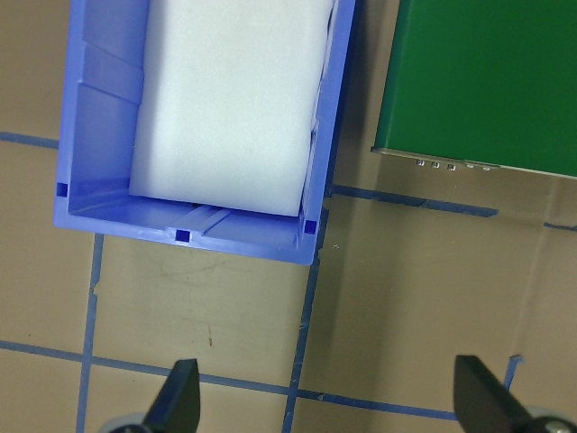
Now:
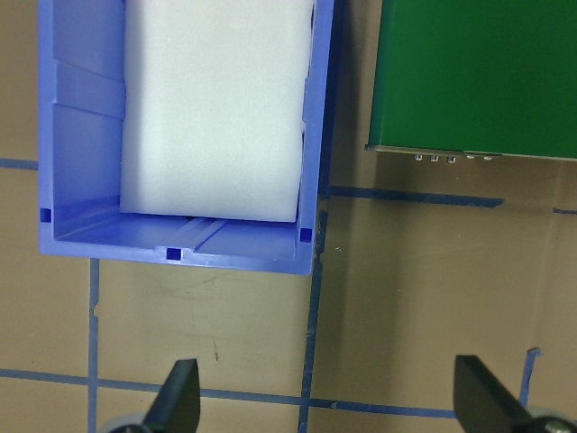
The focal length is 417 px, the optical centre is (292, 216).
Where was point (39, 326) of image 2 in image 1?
[38, 300]
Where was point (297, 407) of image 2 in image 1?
[284, 397]
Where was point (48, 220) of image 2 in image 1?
[64, 194]
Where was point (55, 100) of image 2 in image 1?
[81, 80]
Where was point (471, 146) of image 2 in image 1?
[472, 156]
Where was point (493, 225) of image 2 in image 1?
[486, 234]
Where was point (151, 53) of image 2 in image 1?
[171, 43]
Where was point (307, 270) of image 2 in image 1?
[309, 260]
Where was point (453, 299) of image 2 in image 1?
[442, 303]
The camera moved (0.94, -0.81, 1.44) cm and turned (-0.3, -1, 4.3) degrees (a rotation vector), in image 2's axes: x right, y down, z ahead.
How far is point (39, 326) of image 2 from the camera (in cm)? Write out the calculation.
In image 1: (38, 300)
Lens distortion: small
Without the rotation = (38, 300) rotated by (0.3, 1, -4.3) degrees = (55, 315)
Shift in x = 55 - 39 = 16 px
Pixels from centre = 55 - 292 = -237 px
Depth = (focal length × move right - pixels from centre × move ahead) / shift = (417 × 0.94 - (-237) × 1.44) / 16 = (391.98 - (-341.28)) / 16 = 733.26 / 16 = 45.8 cm
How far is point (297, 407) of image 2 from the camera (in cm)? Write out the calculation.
In image 1: (284, 397)
Lens distortion: small
Without the rotation = (284, 397) rotated by (0.3, 1, -4.3) degrees = (305, 394)
Shift in y = 394 - 407 = -13 px
Pixels from centre = 394 - 216 = 178 px
Depth = (focal length × move down - pixels from centre × move ahead) / shift = (417 × (-0.81) - 178 × 1.44) / (-13) = (-337.77 - 256.32) / (-13) = -594.09 / (-13) = 45.7 cm
